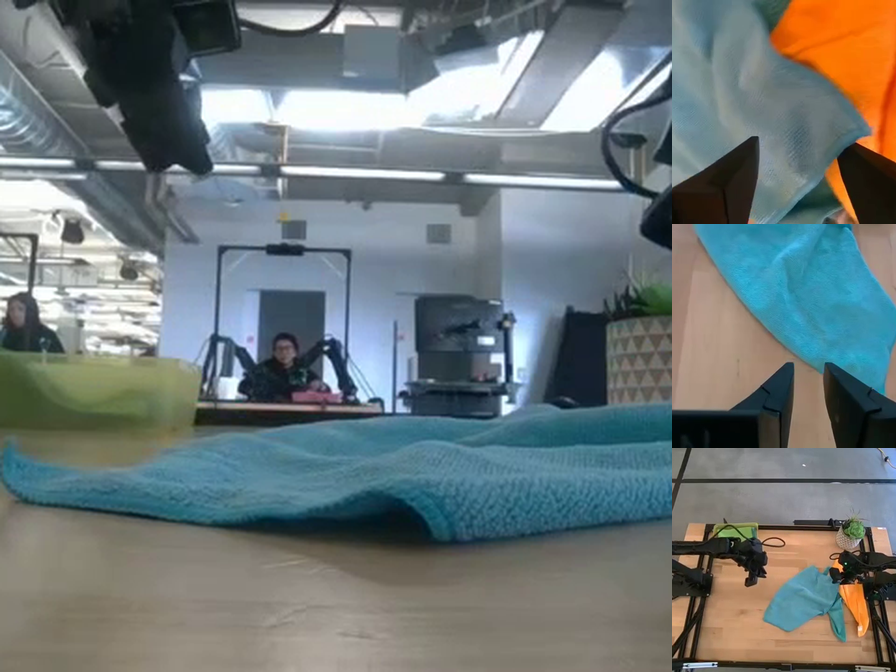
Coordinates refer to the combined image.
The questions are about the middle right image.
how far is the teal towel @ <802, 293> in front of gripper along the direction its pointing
23.1 cm.
